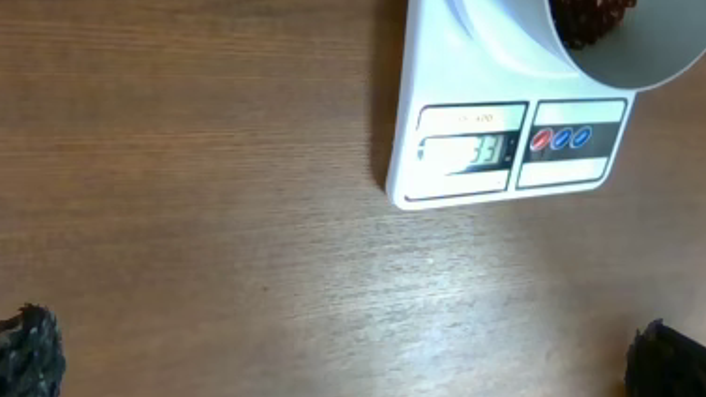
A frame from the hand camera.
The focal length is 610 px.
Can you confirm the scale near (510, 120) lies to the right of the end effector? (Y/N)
Y

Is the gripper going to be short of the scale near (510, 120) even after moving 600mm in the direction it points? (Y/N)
N

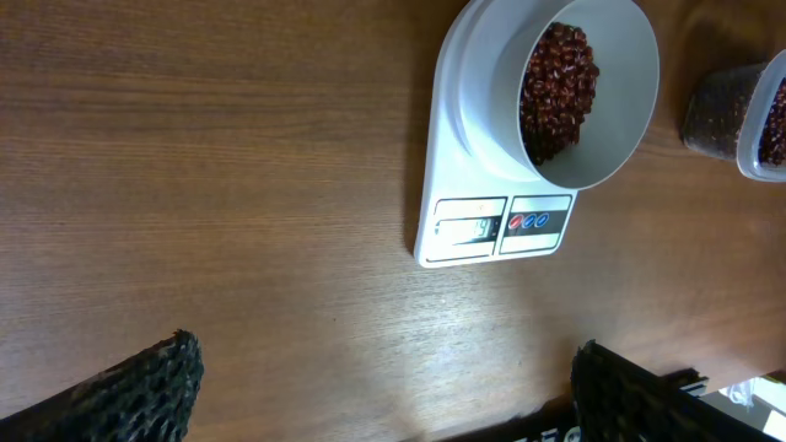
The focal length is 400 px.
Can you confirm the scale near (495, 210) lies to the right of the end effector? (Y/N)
Y

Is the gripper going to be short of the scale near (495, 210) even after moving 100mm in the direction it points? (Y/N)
Y

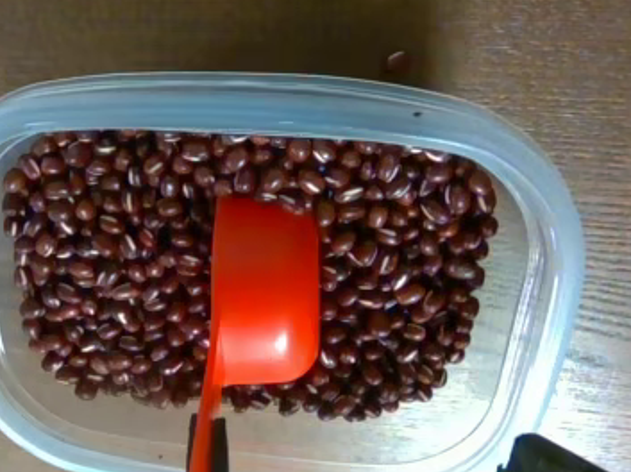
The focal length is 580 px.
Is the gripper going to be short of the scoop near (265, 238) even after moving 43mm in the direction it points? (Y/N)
Y

